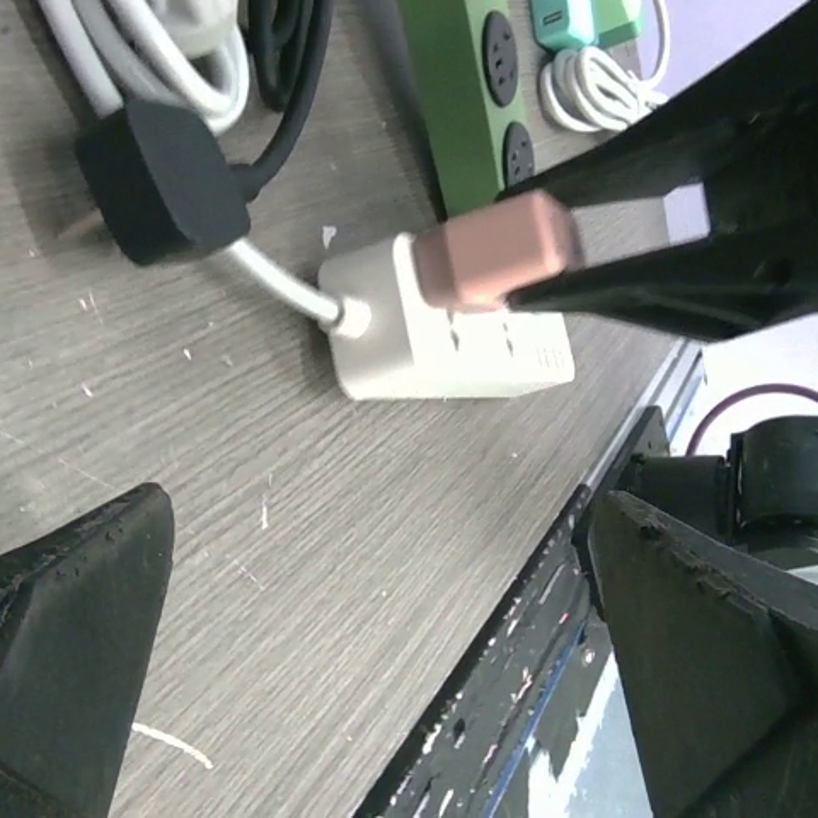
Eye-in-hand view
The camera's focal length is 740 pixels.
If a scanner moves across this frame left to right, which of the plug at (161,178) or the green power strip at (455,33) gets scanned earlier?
The plug.
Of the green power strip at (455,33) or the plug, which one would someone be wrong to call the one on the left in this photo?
The green power strip.
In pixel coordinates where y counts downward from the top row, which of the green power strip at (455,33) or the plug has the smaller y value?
The green power strip.
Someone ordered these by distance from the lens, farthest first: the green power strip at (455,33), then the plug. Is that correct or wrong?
Correct.
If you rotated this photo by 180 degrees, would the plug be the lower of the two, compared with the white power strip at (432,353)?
Yes.
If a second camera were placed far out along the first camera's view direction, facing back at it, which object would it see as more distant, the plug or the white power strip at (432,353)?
The plug.
